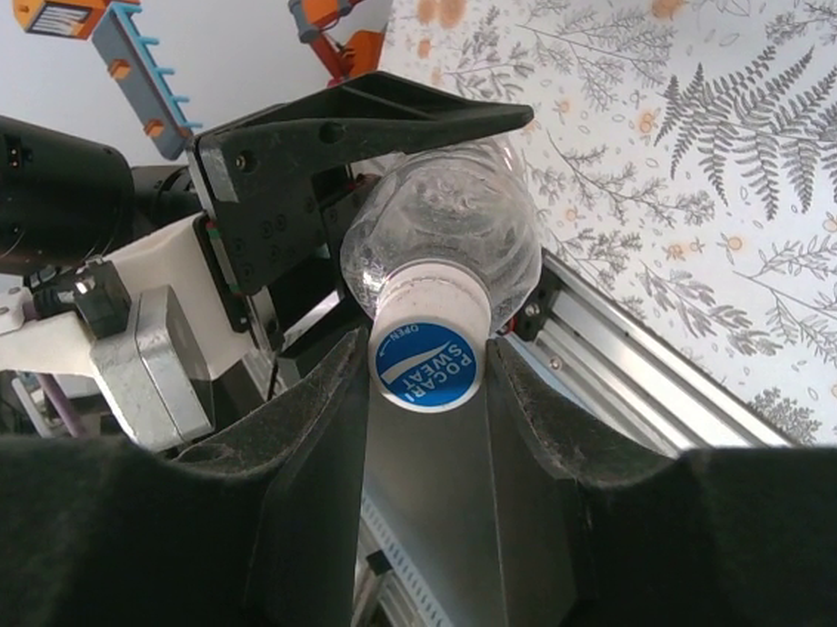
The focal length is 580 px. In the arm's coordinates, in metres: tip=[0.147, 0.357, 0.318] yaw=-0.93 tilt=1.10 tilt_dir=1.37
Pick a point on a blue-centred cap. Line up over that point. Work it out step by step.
Blue-centred cap: at (428, 349)
Going straight down, the gripper lands at: (427, 344)
Error right in the picture ≈ 0.007 m
Error up in the picture ≈ 0.001 m
Picture right, in the arm's axes = (cos(yaw), sin(yaw)) = (cos(-0.93), sin(-0.93)) = (0.598, -0.802)
Picture up, in the arm's axes = (-sin(yaw), cos(yaw)) = (0.802, 0.598)
Move = error right × picture right + error up × picture up = 0.007 × (0.598, -0.802) + 0.001 × (0.802, 0.598) = (0.005, -0.005) m
Goal = tip + move = (0.147, 0.357) + (0.005, -0.005) = (0.152, 0.352) m
Distance to move = √(0.005² + (-0.005)²) = 0.007 m
Lined up to begin with (within 0.02 m)? 0.007 < 0.02, so yes
